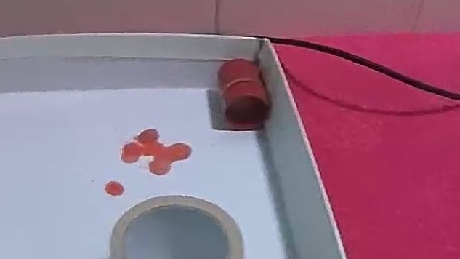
What is the maximum extent of the small red cylinder at 239,78, in centimeters? -> 4.8 centimeters
Give your best guess for how wide the small red cylinder at 239,78 is. Measure in centimeters. -> 2.8 centimeters
Q: distance between the small red cylinder at 239,78 and the tape roll at 179,253, in centimeters? -> 12.3 centimeters
The small red cylinder at 239,78 and the tape roll at 179,253: which is further from the camera? -> the small red cylinder
